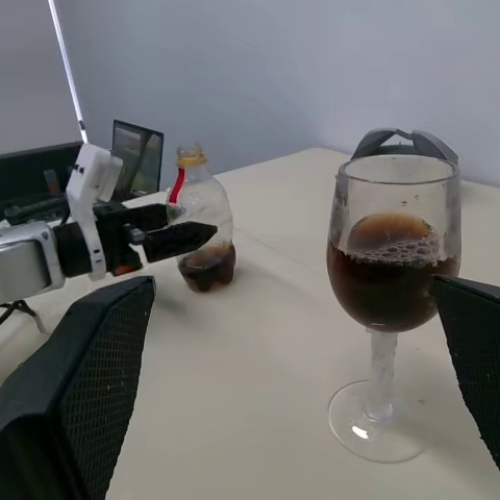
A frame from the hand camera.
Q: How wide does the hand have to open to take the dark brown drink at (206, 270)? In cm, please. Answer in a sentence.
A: A gripper closing on the dark brown drink at (206, 270) needs an opening of about 5.7 centimeters.
